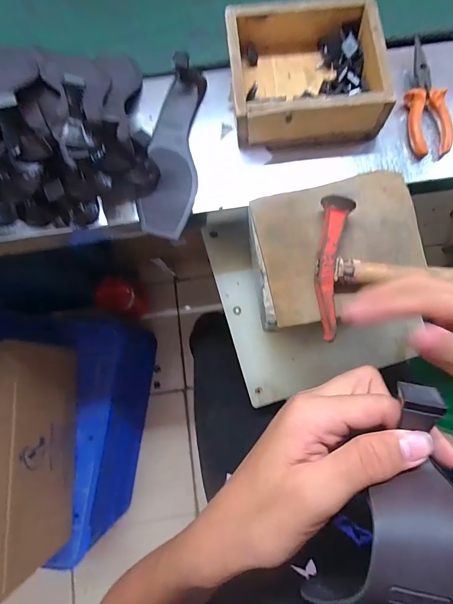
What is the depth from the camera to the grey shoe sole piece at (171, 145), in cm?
41.5
